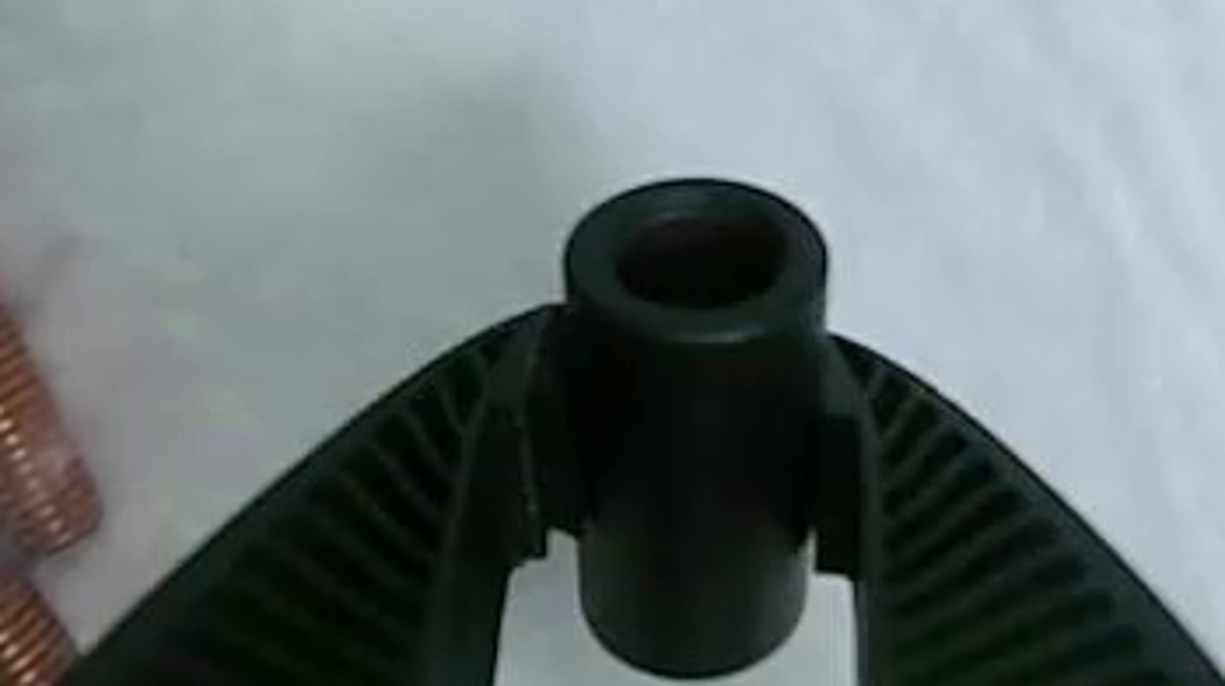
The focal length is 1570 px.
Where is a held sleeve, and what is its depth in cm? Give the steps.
Position in the image: (698, 516)
Edge pixels: (650, 187), (742, 669)
Size in the image = sqrt((742 - 650)^2 + (669 - 187)^2) = 491 px
Physical size ≈ 4.2 cm
Distance from the camera = focal length * physical size / size in the image = 1570 * 4.2 / 491 = 13.4 cm
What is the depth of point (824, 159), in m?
0.147
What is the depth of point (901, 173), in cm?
14.7
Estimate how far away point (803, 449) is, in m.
0.125
